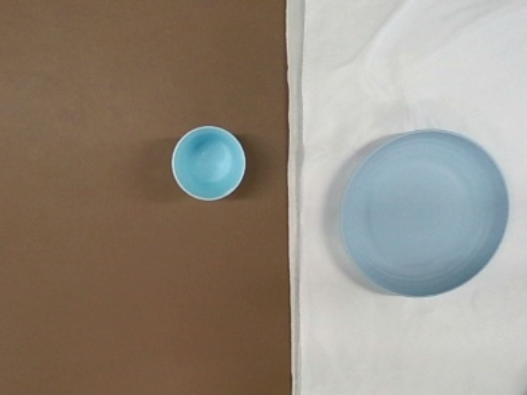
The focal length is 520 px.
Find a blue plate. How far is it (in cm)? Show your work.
Location: (425, 201)
Opposite edges: (342, 212), (507, 212)
Apparent size = 507 - 342 = 165 px
True size ≈ 19.8 cm
Distance = focal length × true size / apparent size = 520 × 19.8 / 165 = 62.4 cm
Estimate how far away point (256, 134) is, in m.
0.617
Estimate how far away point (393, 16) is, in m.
0.589
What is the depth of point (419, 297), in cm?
64.8
